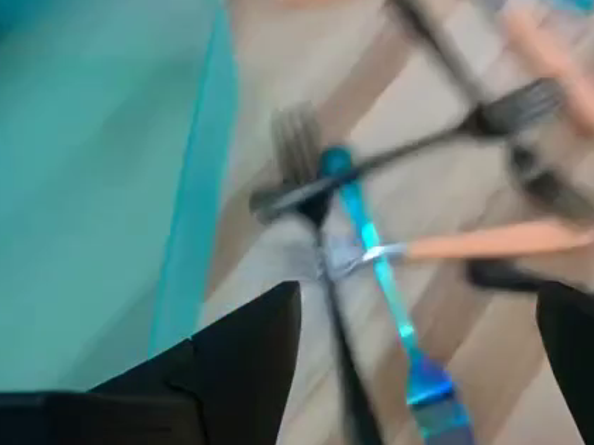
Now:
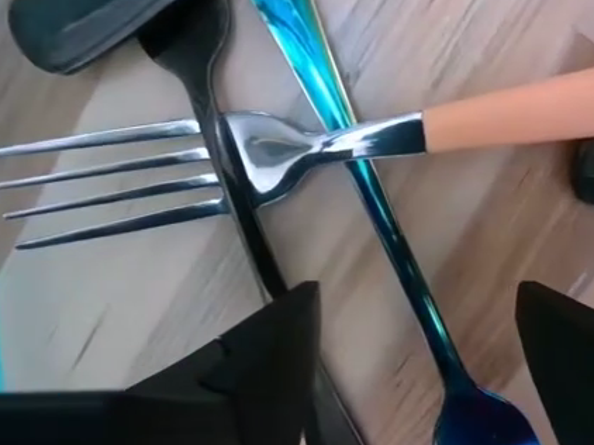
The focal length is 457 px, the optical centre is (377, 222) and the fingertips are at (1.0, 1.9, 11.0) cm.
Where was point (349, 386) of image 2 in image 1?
[365, 376]
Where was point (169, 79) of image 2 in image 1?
[303, 225]
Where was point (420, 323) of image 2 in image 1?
[401, 334]
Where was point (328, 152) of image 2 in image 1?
[368, 255]
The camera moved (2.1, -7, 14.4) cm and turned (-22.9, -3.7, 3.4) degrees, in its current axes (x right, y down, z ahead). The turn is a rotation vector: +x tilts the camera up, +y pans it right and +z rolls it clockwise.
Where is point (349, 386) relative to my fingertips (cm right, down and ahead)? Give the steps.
Same point in image 1: (365, 376)
Lens distortion: small
With the camera's turn undone = (365, 376) rotated by (22.9, 3.7, -3.4) degrees = (398, 187)
Shift in y = 187 - 386 = -199 px
Pixels from centre = 187 - 222 = -35 px
Depth = (focal length · move down - pixels from centre · move ahead) / shift = (457 · (-7) - (-35) · 14.4) / (-199) = (-3199 - (-504)) / (-199) = -2695 / (-199) = 13.5 cm
Right of the camera = (x - centre x) · depth / focal length = (349 - 377) · 13.5 / 457 = -0.8 cm
Down from the camera = (y - centre y) · depth / focal length = (386 - 222) · 13.5 / 457 = 4.8 cm
Offset = (right, down, depth) - fingertips = (-0.8, 4.8, 13.5) - (1.0, 1.9, 11.0) = (-1.8, 2.9, 2.5) cm
If I closed now, would that point be between the fingertips? no
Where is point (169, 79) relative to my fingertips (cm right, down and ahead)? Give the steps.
Same point in image 1: (303, 225)
Lens distortion: small
With the camera's turn undone = (303, 225) rotated by (22.9, 3.7, -3.4) degrees = (323, 37)
Shift in x = 323 - 169 = 154 px
Pixels from centre = 323 - 377 = -54 px
Depth = (focal length · move right - pixels from centre · move ahead) / shift = (457 · 2.1 - (-54) · 14.4) / 154 = (959.7 - (-777.6)) / 154 = 1737.3 / 154 = 11.3 cm
Right of the camera = (x - centre x) · depth / focal length = (169 - 377) · 11.3 / 457 = -5.1 cm
Down from the camera = (y - centre y) · depth / focal length = (79 - 222) · 11.3 / 457 = -3.5 cm
Offset = (right, down, depth) - fingertips = (-5.1, -3.5, 11.3) - (1.0, 1.9, 11.0) = (-6.1, -5.4, 0.3) cm
If I closed now, would that point be between the fingertips? no
